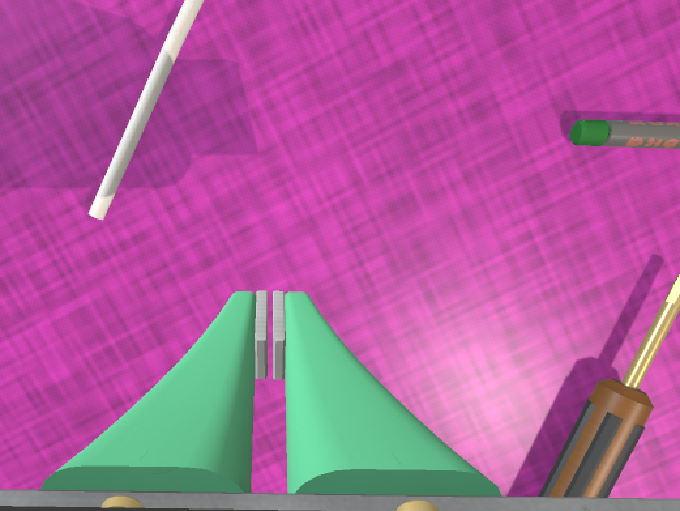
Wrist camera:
When point x=98, y=199 and the screwdriver seen at x=612, y=417 are compared by camera distance, the farther is the screwdriver seen at x=612, y=417.
The estimated depth of point x=603, y=182 from the camera is 19.0 centimetres.
Looking through the camera, point x=470, y=324 is about 19.0 centimetres away.
For point x=672, y=196 versus point x=17, y=243, closer to the camera is point x=17, y=243.
Relative to the camera, point x=654, y=162 sits at a depth of 19.1 centimetres.
A string stretched from point x=470, y=324 to the screwdriver seen at x=612, y=417 would measure 5.3 centimetres.
